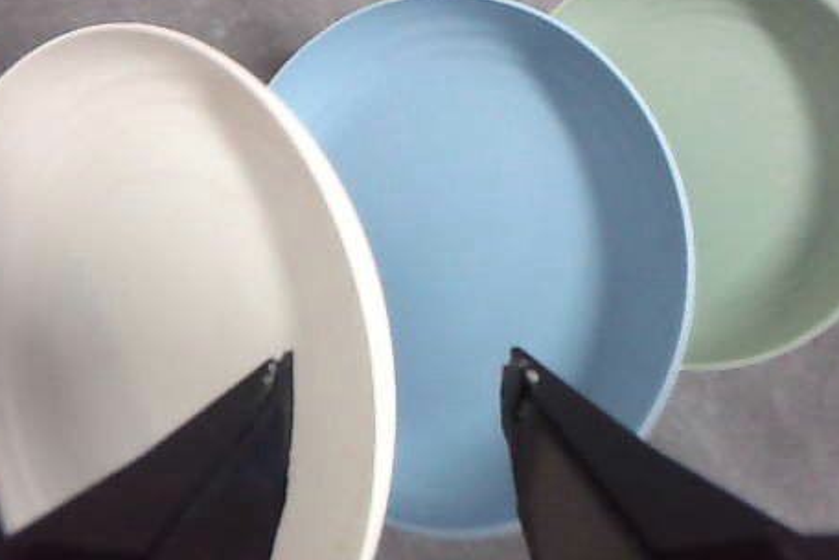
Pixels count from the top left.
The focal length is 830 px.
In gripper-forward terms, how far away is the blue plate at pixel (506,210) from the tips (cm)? 18.3 cm
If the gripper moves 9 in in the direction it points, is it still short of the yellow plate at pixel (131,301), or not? Nope
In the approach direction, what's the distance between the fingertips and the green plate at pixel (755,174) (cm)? 26.9 cm
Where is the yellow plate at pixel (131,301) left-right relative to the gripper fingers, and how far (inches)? Left 3.3 in
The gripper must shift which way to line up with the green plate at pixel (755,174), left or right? Right
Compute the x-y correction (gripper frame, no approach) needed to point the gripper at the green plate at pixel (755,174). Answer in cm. Right 17.0 cm, then down 5.3 cm
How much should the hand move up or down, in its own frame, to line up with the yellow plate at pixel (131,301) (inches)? Down 1.9 in
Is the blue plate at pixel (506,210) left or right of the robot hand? Right
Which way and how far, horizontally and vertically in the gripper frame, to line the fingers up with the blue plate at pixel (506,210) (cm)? Right 4.1 cm, then down 4.0 cm
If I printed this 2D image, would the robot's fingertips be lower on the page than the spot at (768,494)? Nope
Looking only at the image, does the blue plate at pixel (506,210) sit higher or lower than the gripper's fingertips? Higher
